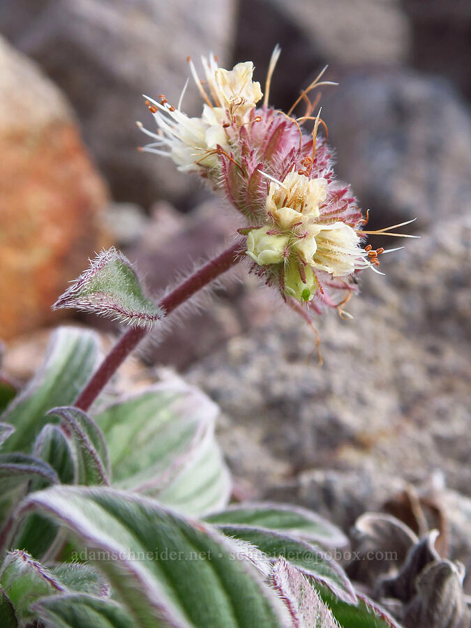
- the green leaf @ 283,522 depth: 12.6 cm.
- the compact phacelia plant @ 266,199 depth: 10.0 cm.
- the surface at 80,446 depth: 10.8 cm.
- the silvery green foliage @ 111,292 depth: 9.6 cm.
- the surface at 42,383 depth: 13.4 cm.
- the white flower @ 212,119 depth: 10.7 cm.
